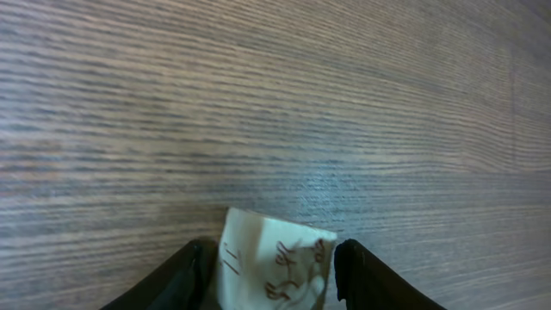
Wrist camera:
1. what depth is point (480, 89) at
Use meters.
0.201 m.
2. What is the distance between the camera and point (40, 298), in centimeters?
7.9 cm.
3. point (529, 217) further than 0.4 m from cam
No.
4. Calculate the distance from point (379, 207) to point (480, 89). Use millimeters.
133 mm.
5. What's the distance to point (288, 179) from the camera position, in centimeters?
12.0 cm.
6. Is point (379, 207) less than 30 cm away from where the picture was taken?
Yes.
